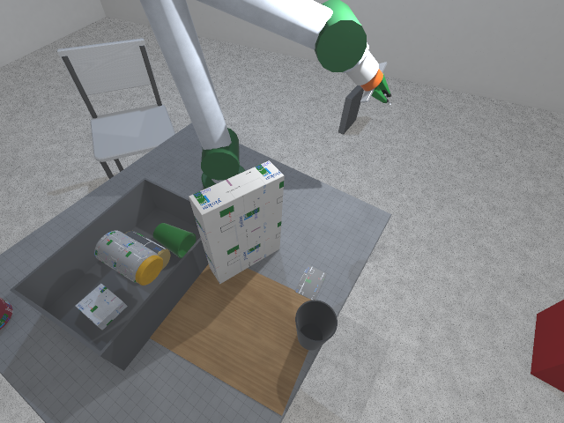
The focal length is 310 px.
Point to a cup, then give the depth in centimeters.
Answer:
[174,239], 78.1 centimeters

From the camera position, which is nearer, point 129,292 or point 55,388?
point 55,388

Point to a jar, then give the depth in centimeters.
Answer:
(129, 257), 66.1 centimeters

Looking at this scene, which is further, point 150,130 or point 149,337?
point 150,130

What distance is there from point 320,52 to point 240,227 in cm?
41.7

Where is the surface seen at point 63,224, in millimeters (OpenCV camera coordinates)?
(-630, 37, 881)

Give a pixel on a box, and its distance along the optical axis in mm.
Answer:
[101,306], 703 mm

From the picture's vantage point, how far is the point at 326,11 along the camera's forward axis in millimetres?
640

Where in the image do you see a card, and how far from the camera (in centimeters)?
(310,282), 79.3 centimeters

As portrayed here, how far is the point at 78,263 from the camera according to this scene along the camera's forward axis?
753 millimetres

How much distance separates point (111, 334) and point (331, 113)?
2530 millimetres

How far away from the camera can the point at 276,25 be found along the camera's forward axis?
2.054 ft

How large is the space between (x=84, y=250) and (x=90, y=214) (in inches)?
7.70

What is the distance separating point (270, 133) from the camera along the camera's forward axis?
2.553 m

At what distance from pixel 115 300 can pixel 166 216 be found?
28.0 cm

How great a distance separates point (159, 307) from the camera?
0.680 m

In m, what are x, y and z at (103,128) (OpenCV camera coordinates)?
(-1.038, -0.484, 1.780)

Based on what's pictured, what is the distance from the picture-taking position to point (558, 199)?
86.59 inches

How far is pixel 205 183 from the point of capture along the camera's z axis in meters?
0.955

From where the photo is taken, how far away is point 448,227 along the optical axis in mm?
2000

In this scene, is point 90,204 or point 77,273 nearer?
point 77,273
